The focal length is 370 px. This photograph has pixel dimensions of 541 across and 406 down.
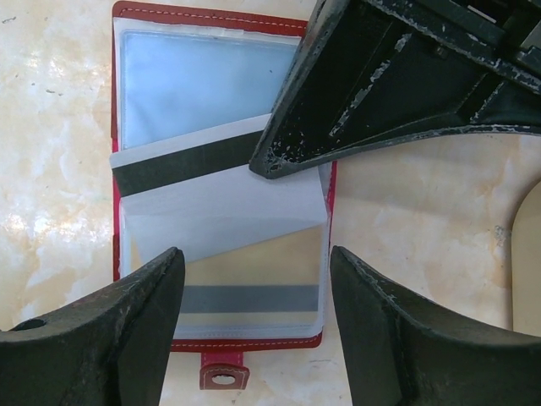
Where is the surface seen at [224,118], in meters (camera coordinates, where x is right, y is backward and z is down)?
(-0.020, -0.161, -0.037)

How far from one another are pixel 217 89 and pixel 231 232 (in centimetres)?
6.2

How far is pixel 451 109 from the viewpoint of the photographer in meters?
0.121

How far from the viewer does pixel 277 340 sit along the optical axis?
7.15 inches

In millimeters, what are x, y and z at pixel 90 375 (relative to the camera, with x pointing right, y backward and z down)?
(-34, -68, 32)

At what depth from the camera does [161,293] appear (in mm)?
114

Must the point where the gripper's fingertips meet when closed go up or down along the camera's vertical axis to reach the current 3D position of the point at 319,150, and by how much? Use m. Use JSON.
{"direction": "up", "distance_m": 0.041}

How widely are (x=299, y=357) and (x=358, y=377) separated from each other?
3.60 inches

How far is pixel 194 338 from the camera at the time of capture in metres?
0.174

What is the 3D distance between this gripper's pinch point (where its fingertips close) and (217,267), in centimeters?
2.5

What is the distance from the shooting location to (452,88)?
0.116 metres

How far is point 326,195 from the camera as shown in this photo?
17.8 centimetres

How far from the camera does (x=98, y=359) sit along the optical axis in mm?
71

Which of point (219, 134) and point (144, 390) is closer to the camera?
point (144, 390)

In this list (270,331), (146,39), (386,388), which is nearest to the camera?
(386,388)

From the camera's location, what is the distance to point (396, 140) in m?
0.130

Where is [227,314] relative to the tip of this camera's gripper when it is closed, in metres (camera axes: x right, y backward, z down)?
(-0.014, -0.019, 0.030)

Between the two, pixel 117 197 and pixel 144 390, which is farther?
pixel 117 197

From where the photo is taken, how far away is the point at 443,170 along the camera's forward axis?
190 millimetres

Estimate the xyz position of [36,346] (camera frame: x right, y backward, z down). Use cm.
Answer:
(-3.4, -5.2, 2.1)

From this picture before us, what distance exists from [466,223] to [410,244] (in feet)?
0.109

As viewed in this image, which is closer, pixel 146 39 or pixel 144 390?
pixel 144 390

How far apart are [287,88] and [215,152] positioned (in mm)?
46

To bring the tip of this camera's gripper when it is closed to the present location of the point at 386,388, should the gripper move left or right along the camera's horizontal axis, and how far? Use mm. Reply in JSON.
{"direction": "right", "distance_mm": 33}

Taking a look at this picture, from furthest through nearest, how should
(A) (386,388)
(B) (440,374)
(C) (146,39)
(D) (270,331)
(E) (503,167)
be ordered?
(E) (503,167) → (D) (270,331) → (C) (146,39) → (A) (386,388) → (B) (440,374)

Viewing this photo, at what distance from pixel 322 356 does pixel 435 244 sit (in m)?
0.085

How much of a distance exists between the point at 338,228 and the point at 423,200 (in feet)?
0.155
